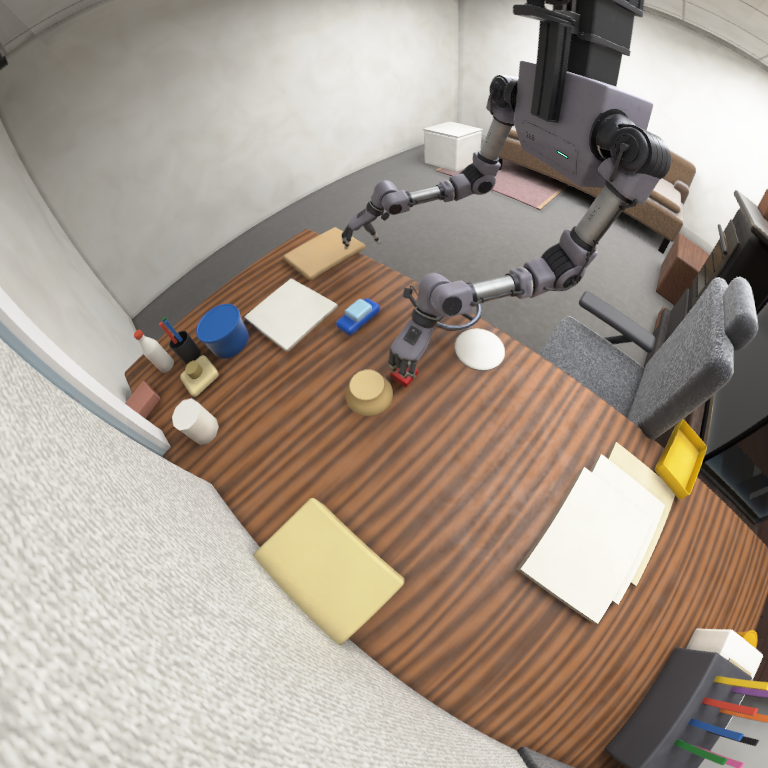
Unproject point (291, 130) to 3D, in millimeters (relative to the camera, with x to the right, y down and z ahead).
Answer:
(-897, -2459, 2431)

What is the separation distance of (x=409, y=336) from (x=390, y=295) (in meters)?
0.391

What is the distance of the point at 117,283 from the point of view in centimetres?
207.3

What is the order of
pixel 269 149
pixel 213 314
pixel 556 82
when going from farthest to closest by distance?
1. pixel 269 149
2. pixel 213 314
3. pixel 556 82

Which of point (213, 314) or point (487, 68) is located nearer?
point (213, 314)

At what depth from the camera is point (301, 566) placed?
609 millimetres

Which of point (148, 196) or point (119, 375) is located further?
point (148, 196)

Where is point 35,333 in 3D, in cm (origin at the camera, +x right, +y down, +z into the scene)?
(-73.9, -10.7, 40.5)

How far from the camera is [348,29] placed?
1.885m

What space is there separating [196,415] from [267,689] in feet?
2.351

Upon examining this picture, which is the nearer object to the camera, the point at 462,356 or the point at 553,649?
the point at 553,649

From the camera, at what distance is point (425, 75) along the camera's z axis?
2.915 m

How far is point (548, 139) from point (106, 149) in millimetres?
2793

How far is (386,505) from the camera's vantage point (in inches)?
29.74

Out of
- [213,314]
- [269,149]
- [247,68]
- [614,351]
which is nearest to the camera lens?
[213,314]

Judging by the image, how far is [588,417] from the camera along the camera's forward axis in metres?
0.823

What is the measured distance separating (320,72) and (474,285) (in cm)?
328.3

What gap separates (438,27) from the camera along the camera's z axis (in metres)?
2.383

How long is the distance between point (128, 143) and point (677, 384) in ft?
11.016

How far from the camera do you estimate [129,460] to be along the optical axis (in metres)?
0.445

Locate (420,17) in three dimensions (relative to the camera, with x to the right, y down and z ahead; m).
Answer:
(0.442, -4.435, 2.143)

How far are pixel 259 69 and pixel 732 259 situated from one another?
11.907 ft

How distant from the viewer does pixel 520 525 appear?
69.9cm
